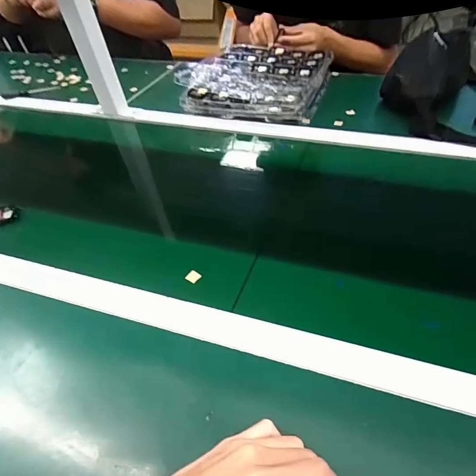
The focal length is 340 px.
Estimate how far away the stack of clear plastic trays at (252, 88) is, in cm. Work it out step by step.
Opposite edges: (174, 76), (325, 88)
Real size ≈ 34.0 cm
Apparent size = √((325 − 174)² + (88 − 76)²) = 151 px
Distance from the camera = focal length × real size ÷ apparent size = 340 × 34.0 ÷ 151 = 76.6 cm
